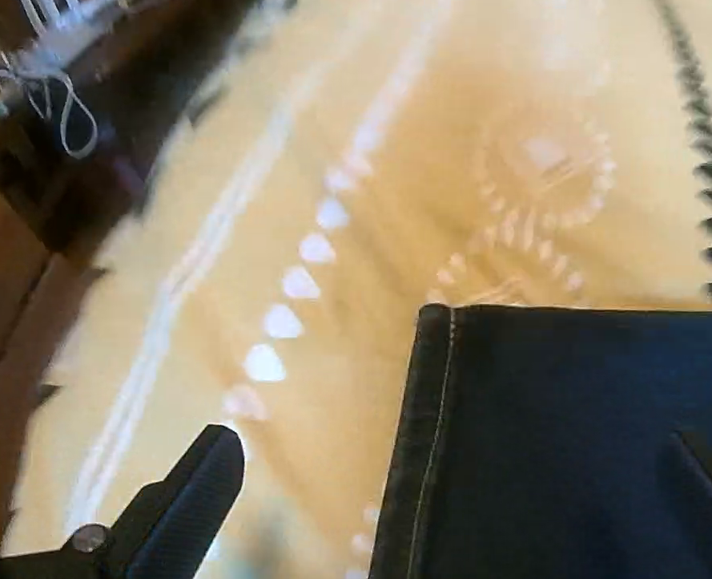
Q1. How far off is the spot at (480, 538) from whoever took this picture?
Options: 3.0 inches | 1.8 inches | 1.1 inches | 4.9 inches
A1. 4.9 inches

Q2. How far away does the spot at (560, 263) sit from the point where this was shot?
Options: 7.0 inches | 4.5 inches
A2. 7.0 inches

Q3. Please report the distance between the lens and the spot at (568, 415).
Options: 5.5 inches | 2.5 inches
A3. 5.5 inches

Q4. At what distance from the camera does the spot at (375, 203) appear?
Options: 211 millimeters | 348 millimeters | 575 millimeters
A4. 211 millimeters

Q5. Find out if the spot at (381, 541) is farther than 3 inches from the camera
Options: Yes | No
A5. Yes

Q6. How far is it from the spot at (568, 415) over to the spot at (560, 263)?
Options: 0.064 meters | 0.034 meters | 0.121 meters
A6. 0.064 meters

